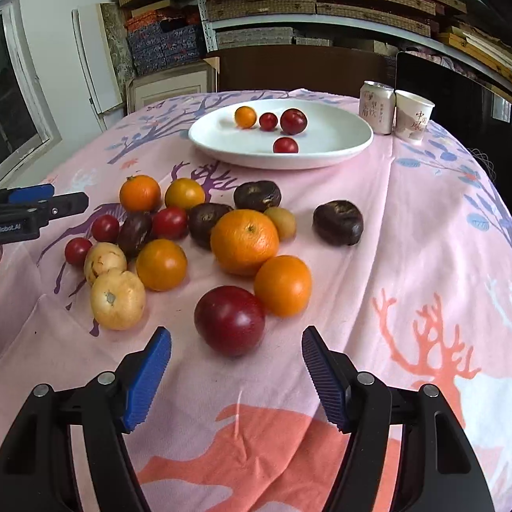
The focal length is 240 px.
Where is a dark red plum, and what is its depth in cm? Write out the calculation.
Pixel: (229, 320)
Endpoints: (200, 298), (260, 341)
Size in pixels = sqrt((260 - 200)^2 + (341 - 298)^2) = 74 px
Physical size ≈ 4.1 cm
Depth = focal length * physical size / size in pixels = 240 * 4.1 / 74 = 13.3 cm
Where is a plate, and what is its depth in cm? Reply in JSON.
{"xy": [345, 152], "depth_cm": 21.1}
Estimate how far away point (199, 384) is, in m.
0.131
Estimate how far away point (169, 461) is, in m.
0.101
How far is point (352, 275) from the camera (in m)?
0.163
